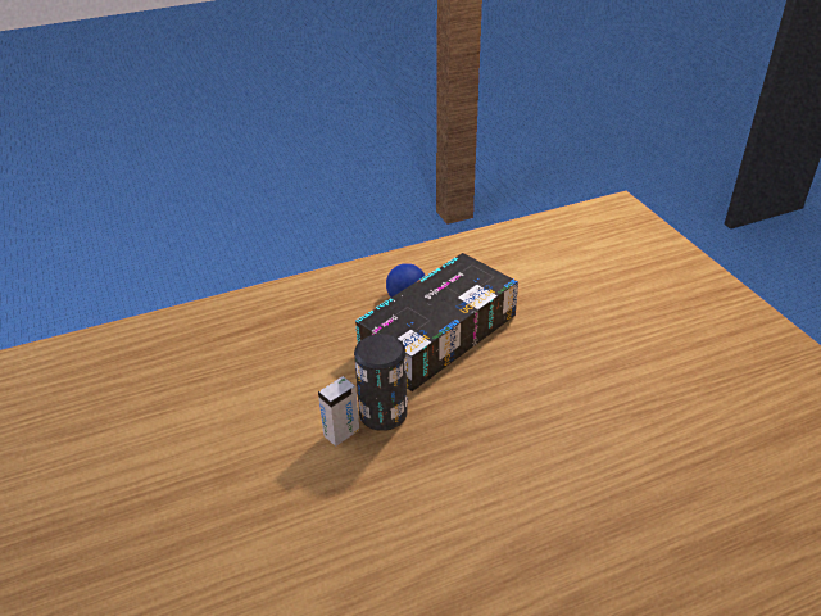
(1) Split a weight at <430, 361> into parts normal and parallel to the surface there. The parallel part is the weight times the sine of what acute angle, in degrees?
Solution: 90°.
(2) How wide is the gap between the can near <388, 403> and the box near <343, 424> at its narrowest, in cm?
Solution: 0.9 cm.
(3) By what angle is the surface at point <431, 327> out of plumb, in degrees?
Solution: 90°.
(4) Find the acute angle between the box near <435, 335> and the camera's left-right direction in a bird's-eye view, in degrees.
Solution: 45°.
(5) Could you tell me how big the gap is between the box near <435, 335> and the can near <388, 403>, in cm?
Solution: 2.5 cm.
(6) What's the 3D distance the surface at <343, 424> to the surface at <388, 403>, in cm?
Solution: 6.5 cm.
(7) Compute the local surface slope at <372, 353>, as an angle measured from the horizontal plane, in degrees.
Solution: 0°.
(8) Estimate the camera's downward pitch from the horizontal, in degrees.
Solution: 39°.
